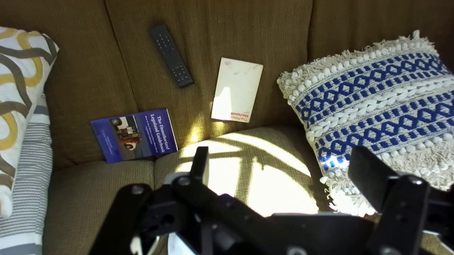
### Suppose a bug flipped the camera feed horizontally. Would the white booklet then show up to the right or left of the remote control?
left

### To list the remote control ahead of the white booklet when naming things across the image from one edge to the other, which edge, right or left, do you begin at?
left

